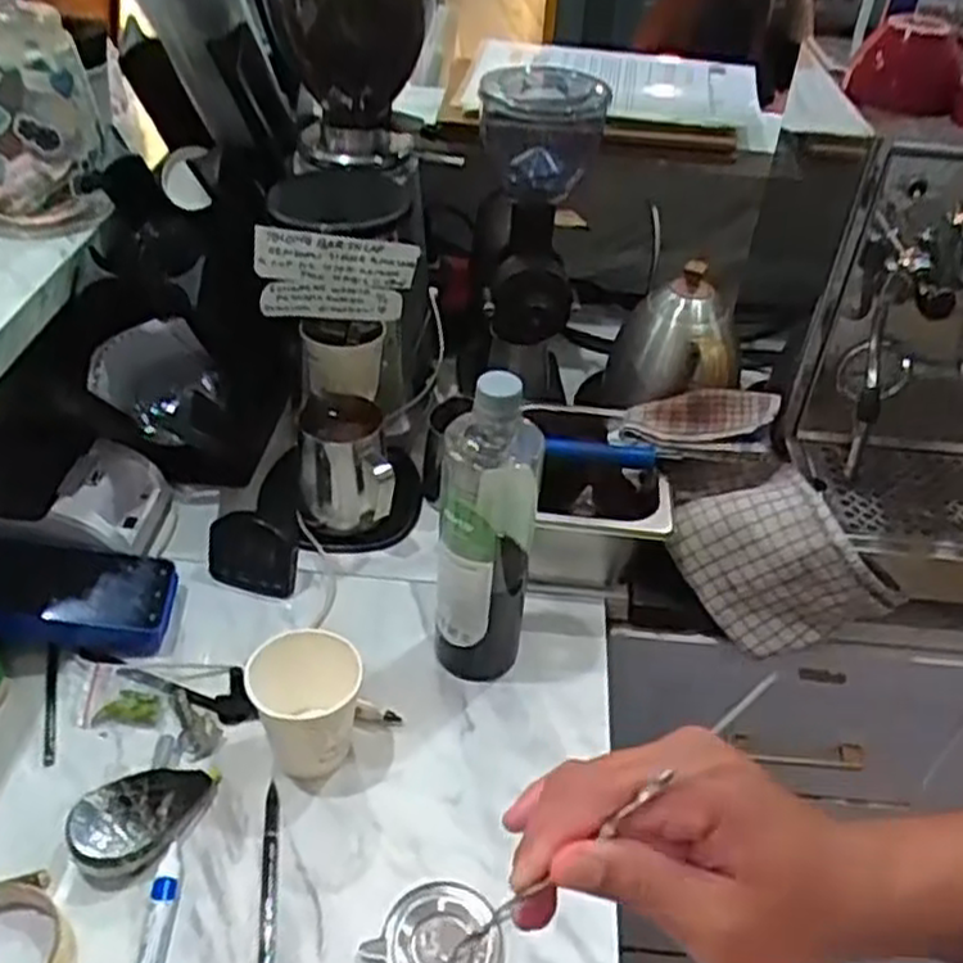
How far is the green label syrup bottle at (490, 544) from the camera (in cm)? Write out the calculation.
Opposite edges: (500, 369), (474, 682)
Real size: about 23.4 cm
Size in pixels = sqrt((500 - 474)^2 + (682 - 369)^2) = 314 px
Focal length: about 910 px
Distance = focal length * real size / size in pixels = 910 * 23.4 / 314 = 67.8 cm
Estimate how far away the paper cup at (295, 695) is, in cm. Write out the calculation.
Opposite edges: (304, 629), (304, 780)
Real size: about 10.8 cm
Size in pixels = 780 - 629 = 151 px
Distance = focal length * real size / size in pixels = 910 * 10.8 / 151 = 65.1 cm
